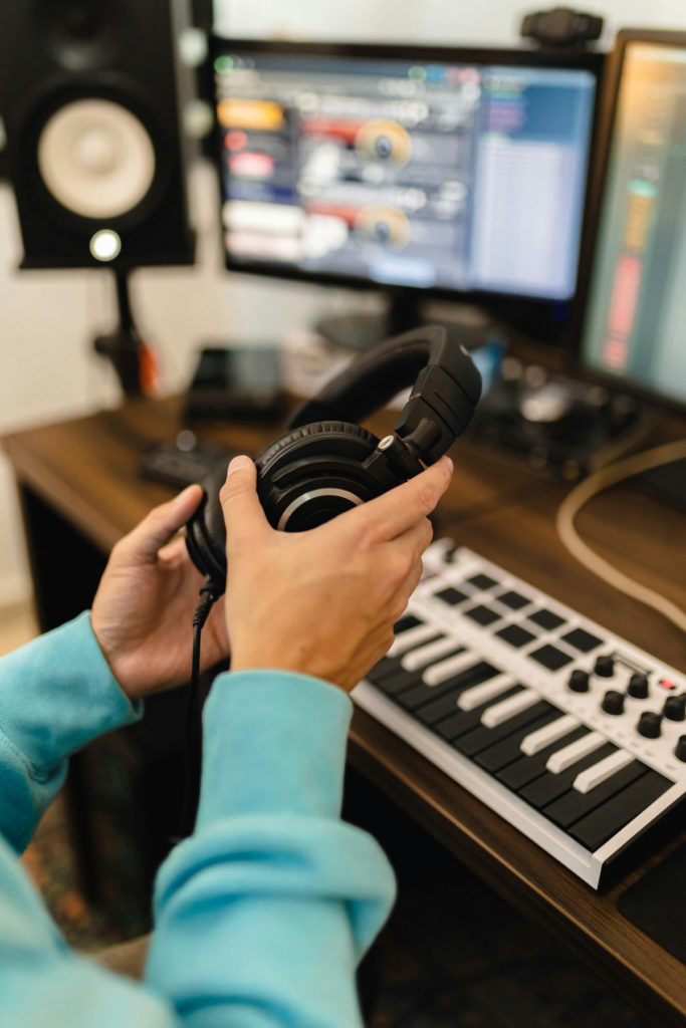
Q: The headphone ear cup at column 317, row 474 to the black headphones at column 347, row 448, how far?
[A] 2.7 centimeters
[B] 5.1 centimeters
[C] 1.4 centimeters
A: A
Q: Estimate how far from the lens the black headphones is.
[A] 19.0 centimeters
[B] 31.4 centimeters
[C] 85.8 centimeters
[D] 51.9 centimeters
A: C
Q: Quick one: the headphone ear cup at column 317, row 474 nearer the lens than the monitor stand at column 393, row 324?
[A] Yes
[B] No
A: A
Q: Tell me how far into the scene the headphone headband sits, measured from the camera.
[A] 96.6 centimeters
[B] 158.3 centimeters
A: A
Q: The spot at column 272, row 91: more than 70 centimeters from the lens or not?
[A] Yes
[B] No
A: A
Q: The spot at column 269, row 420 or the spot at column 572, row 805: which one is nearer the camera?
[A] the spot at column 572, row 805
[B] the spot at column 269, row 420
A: A
